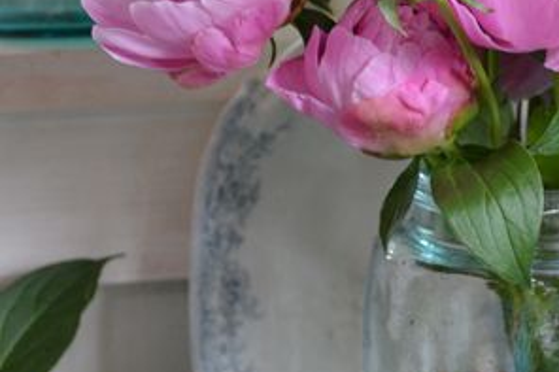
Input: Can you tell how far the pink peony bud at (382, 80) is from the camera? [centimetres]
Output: 76.8 cm.
